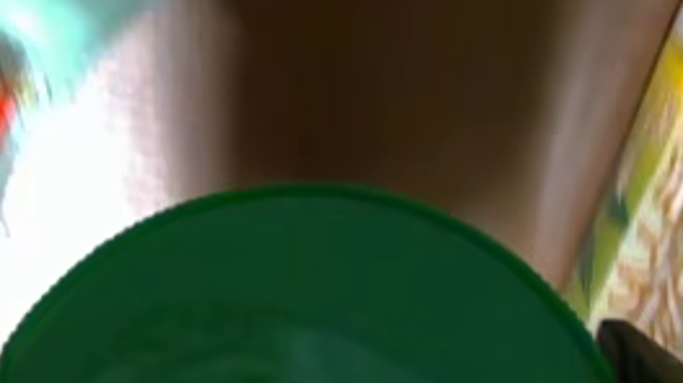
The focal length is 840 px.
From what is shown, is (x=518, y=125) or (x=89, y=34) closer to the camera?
(x=89, y=34)

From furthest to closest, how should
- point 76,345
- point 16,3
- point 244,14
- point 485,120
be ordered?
point 485,120 > point 244,14 > point 16,3 > point 76,345

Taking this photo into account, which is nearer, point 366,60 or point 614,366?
point 614,366

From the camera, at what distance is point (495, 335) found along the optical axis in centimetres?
8.2

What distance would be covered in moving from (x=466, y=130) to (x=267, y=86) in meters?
0.04

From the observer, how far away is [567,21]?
0.502ft

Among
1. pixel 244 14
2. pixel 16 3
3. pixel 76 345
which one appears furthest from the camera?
pixel 244 14

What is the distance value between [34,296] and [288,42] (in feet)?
0.25

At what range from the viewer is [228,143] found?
15.7 centimetres

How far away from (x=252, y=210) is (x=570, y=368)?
0.03 metres

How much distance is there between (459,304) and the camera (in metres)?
0.08

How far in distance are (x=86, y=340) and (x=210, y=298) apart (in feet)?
0.04

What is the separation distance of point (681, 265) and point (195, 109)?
0.09m

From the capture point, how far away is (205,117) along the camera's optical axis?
15.3 cm

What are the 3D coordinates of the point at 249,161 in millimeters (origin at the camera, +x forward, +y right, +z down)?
(160, -18, -6)

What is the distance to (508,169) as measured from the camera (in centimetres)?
17.1

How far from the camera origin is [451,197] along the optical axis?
0.566 feet

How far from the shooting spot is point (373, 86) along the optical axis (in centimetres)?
15.4

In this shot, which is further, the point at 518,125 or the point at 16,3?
the point at 518,125

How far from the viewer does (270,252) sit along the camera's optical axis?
0.08 metres

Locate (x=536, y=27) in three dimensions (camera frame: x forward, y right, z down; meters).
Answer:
(0.152, 0.035, -0.030)

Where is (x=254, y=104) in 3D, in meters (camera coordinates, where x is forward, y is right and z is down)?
(0.153, -0.016, -0.016)

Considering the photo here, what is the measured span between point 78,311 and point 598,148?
0.395 feet
